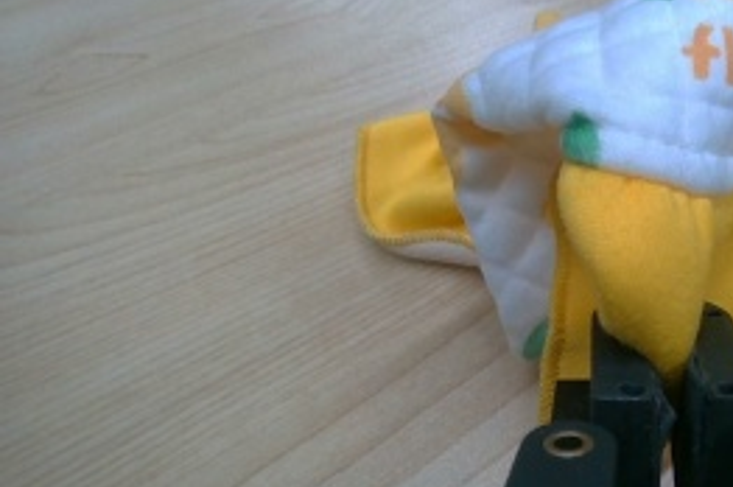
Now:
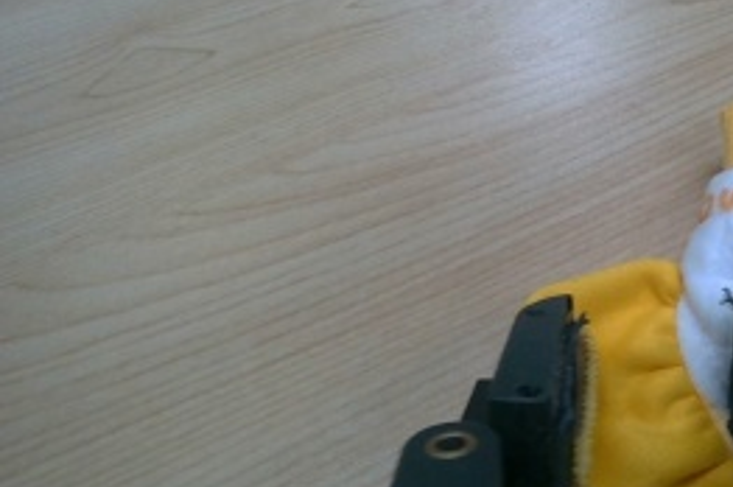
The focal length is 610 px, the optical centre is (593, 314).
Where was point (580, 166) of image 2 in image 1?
hidden
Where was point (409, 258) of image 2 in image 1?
[312, 195]
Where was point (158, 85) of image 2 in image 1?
[101, 82]
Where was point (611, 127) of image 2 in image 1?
hidden
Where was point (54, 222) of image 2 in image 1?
[24, 186]
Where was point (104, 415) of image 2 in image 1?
[80, 313]
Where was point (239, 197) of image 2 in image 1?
[175, 160]
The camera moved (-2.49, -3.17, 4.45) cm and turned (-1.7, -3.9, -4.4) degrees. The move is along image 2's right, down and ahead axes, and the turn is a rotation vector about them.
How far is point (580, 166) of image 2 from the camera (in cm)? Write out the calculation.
Match in image 1: hidden, so can't triangulate
Depth by eye ≈ 14.2 cm
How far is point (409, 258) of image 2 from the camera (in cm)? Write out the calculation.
Match in image 1: (312, 195)
Lens distortion: small
Without the rotation = (312, 195) rotated by (1.7, 3.9, 4.4) degrees = (369, 160)
Disparity in y = 160 - 258 = -98 px
Pixels from centre = 160 - 314 = -154 px
Depth = (focal length * move down - pixels from centre * move ahead) / disparity = (610 * (-3.17) - (-154) * 4.45) / (-98) = (-1933.7 - (-685.3)) / (-98) = -1248.4 / (-98) = 12.7 cm
